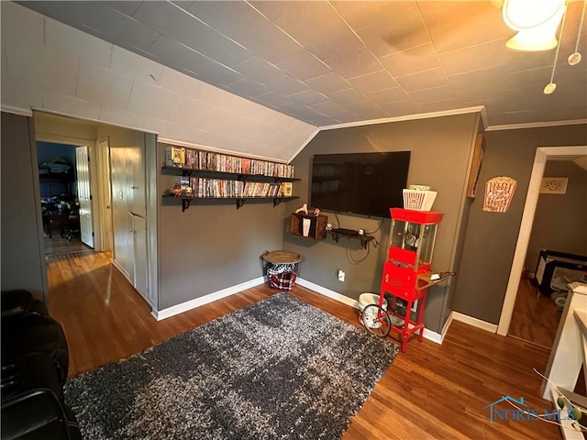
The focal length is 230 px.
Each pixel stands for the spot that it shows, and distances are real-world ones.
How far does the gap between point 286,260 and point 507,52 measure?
2772 millimetres

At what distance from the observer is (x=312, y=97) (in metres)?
2.14

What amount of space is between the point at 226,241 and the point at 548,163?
19.0 feet

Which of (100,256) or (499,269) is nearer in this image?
(499,269)

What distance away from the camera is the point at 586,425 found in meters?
1.55

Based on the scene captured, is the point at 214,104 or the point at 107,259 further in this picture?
the point at 107,259

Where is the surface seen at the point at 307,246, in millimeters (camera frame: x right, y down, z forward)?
(215, 396, 3518)

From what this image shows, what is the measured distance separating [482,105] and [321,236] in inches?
83.3

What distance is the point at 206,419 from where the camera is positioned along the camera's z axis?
1.47m

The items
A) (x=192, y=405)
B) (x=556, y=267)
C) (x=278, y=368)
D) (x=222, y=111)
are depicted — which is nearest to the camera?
(x=192, y=405)

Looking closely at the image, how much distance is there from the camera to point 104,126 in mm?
3781

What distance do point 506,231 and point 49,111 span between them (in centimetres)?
435

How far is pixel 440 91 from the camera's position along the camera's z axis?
6.06ft

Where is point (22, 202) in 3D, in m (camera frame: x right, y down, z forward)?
(-1.98, -0.13, 1.70)

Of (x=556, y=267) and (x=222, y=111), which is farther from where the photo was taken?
(x=556, y=267)

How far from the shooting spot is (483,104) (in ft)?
6.59

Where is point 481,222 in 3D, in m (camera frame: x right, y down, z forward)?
(2.21, 0.03, 2.74)

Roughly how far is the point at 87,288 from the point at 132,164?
5.72 ft

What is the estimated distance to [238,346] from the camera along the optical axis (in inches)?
84.1

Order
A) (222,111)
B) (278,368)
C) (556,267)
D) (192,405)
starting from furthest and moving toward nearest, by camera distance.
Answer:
(556,267) > (222,111) > (278,368) > (192,405)

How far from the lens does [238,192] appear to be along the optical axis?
2.88m

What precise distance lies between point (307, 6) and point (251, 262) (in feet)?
9.58

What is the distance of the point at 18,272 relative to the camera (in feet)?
5.67
